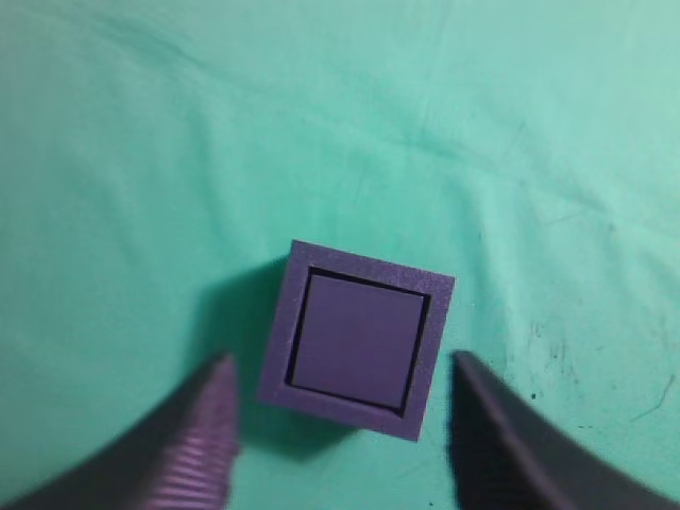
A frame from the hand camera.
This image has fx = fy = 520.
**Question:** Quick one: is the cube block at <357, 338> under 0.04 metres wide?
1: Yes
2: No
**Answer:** 2

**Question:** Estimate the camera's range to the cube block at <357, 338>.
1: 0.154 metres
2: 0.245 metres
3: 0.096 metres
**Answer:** 2

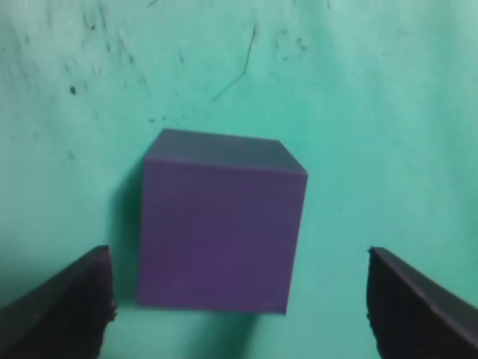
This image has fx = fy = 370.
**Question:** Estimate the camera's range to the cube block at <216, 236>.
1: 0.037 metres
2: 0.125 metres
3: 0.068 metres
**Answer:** 2

